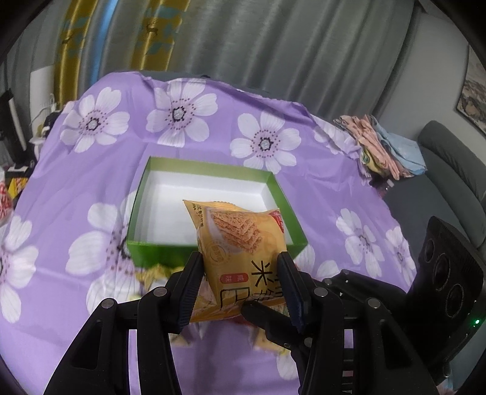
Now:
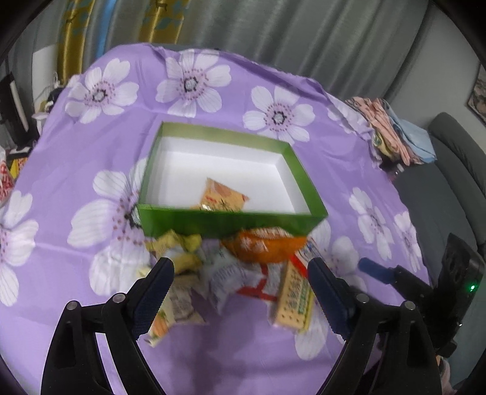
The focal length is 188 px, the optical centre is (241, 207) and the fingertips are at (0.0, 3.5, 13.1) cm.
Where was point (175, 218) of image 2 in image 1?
[161, 252]
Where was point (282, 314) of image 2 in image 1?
[263, 338]
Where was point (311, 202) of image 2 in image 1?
[292, 231]
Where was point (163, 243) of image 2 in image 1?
[150, 275]
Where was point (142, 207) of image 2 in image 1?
[130, 243]
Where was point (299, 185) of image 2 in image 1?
[282, 214]
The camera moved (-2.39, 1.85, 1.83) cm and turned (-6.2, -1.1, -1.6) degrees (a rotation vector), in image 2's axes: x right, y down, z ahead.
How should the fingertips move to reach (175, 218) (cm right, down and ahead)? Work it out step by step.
In image 1: (161, 252)
Lens distortion: too large to triangulate
Estimated depth ≈ 20.8 cm
Right of the camera ≈ -7.6 cm
Down from the camera ≈ 1.2 cm
From the fingertips = (right, down, depth) - fingertips = (-7.6, 1.2, 20.8) - (0.0, 3.5, 13.1) = (-7.6, -2.3, 7.7) cm
If I closed now, would that point be between the fingertips? no
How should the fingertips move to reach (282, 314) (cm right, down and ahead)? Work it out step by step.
In image 1: (263, 338)
Lens distortion: too large to triangulate
Estimated depth ≈ 20.4 cm
Right of the camera ≈ 5.2 cm
Down from the camera ≈ 13.4 cm
From the fingertips = (right, down, depth) - fingertips = (5.2, 13.4, 20.4) - (0.0, 3.5, 13.1) = (5.2, 9.9, 7.3) cm
If I closed now, would that point be between the fingertips? no
